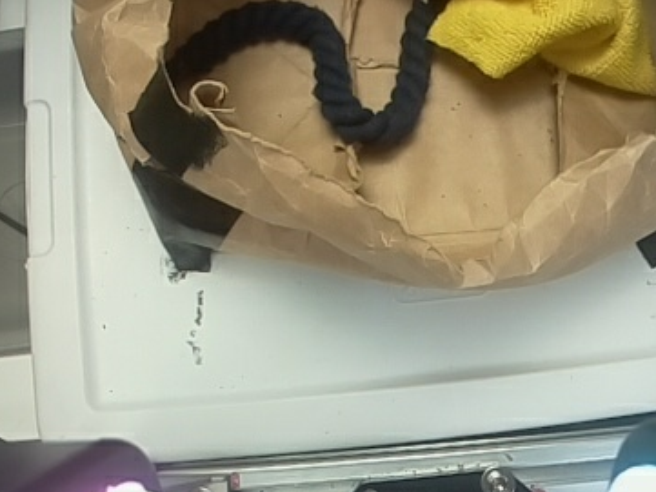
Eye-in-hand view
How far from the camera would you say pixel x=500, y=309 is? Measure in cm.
28.9 centimetres
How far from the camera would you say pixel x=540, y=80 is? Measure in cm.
29.5 centimetres
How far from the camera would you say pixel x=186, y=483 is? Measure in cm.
29.3 centimetres
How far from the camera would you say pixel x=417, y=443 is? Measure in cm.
28.6 centimetres
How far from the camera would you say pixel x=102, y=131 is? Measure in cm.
32.9 centimetres
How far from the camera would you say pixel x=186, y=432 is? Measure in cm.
29.6 centimetres
